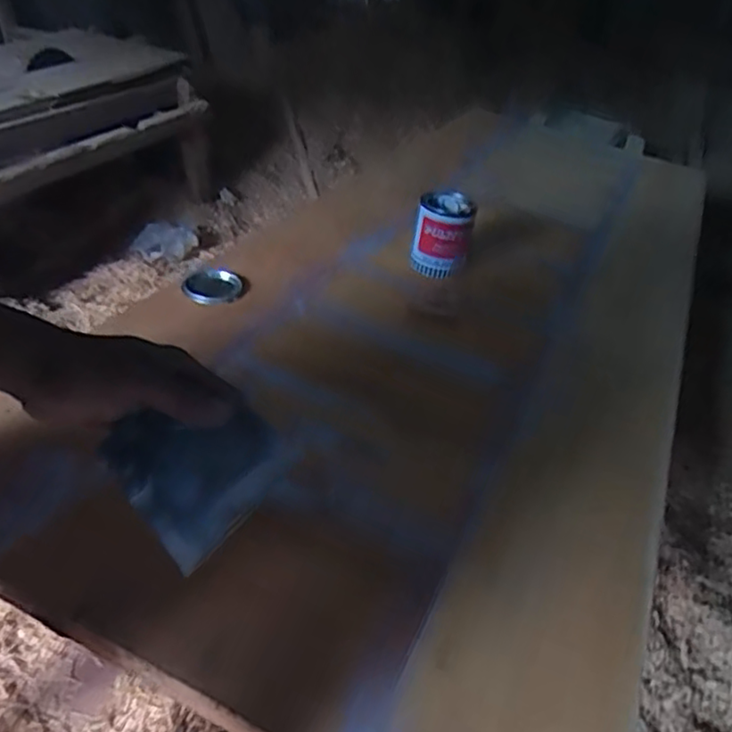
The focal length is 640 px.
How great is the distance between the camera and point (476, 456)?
0.857 meters

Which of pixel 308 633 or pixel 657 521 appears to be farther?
pixel 657 521

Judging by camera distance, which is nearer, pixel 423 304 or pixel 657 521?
pixel 657 521

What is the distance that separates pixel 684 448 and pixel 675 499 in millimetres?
325

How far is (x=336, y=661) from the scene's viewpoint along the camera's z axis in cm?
54.7

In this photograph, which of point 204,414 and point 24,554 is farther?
point 24,554

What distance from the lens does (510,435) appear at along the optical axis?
88.2 cm

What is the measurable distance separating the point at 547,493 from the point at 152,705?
83.6cm

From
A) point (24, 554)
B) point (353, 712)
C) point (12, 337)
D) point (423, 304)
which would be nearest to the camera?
point (12, 337)

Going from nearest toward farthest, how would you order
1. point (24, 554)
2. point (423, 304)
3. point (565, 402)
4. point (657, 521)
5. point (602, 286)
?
point (24, 554), point (657, 521), point (565, 402), point (423, 304), point (602, 286)

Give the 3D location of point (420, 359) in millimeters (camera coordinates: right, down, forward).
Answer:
(88, -9, 1008)

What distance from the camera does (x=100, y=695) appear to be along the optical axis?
1190mm

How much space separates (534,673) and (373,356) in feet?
1.747

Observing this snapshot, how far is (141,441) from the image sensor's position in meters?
0.428

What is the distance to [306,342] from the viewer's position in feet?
3.417

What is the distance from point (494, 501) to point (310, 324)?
45.7 centimetres

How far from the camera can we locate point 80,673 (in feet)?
4.023

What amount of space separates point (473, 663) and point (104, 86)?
2608 mm

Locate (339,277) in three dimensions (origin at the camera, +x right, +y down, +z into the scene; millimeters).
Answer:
(-48, -164, 1205)

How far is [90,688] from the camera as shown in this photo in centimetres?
120.5

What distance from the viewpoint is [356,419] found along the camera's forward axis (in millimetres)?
900

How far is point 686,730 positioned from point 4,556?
3.517 feet

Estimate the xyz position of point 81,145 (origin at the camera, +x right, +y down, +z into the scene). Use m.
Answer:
(-1.002, -0.777, 2.326)
